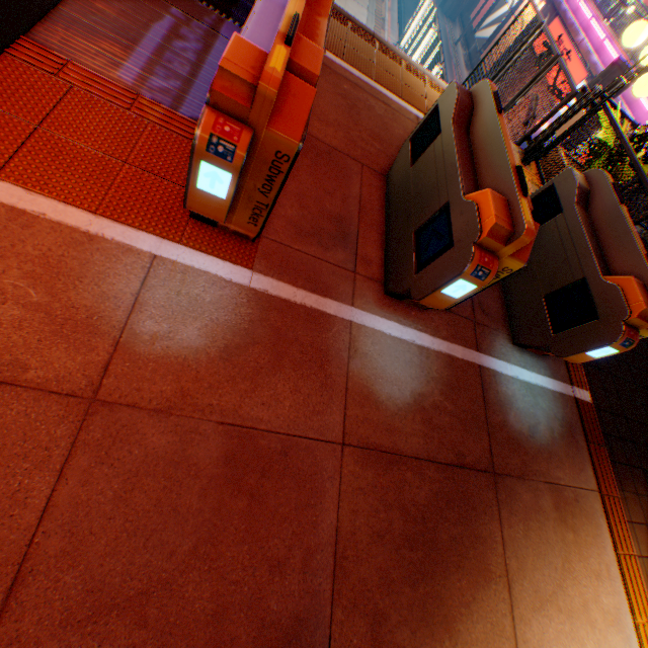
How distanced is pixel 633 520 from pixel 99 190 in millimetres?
5712

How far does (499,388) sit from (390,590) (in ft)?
6.83

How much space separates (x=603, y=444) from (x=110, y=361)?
4.90 m

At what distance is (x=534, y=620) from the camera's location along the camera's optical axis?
7.89ft

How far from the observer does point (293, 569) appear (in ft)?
6.01

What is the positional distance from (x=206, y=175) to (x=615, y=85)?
6335 mm

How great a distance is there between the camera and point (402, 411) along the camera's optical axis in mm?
2596

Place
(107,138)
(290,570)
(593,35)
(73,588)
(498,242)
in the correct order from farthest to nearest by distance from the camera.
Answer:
1. (593,35)
2. (107,138)
3. (498,242)
4. (290,570)
5. (73,588)

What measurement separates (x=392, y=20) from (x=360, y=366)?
99.7 ft

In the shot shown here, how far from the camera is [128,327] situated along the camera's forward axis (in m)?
1.93

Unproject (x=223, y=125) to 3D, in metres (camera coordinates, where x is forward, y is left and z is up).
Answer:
(1.55, 0.48, 0.95)

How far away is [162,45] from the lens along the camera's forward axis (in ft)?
9.65

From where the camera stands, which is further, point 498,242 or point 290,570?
point 498,242

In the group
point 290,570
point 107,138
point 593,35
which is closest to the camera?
point 290,570

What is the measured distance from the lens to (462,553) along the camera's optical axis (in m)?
2.35

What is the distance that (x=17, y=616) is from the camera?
133cm

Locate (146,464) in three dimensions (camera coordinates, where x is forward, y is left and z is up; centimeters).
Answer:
(171, 94, -74)

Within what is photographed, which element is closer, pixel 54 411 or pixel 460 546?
pixel 54 411

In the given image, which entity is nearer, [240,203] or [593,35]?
[240,203]

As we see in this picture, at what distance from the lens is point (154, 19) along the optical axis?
9.89 feet

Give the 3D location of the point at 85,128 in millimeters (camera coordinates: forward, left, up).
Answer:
(2293, 1687, 1387)

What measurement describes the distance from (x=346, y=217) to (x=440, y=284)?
1322 millimetres

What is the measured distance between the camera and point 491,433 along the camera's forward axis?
2947mm
